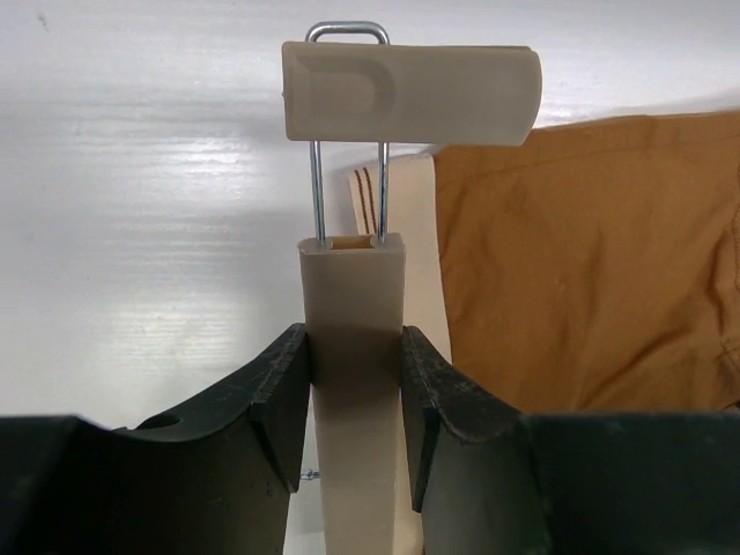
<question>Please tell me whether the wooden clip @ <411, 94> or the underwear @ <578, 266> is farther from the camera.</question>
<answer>the underwear</answer>
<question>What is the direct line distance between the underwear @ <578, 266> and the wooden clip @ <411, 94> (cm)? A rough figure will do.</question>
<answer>~16 cm</answer>
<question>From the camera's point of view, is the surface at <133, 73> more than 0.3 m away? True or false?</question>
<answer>false</answer>
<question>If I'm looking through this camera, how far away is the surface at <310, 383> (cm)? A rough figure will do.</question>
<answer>~14 cm</answer>
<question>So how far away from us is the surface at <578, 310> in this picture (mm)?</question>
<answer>~225 mm</answer>
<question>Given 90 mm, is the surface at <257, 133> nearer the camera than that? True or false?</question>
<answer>false</answer>
